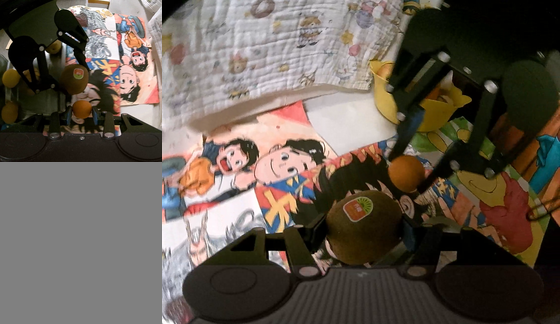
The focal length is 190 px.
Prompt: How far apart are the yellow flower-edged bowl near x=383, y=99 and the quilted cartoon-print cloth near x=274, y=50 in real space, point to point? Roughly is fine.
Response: The distance is about 0.22 metres.

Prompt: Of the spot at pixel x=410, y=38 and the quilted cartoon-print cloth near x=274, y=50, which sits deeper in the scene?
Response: The quilted cartoon-print cloth near x=274, y=50, it's more distant.

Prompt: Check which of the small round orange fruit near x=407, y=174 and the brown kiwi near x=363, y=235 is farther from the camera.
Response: The small round orange fruit is more distant.

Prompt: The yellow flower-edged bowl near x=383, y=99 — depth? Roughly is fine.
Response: The yellow flower-edged bowl near x=383, y=99 sits about 0.33 metres away.

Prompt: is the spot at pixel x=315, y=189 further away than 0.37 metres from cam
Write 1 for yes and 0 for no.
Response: 0

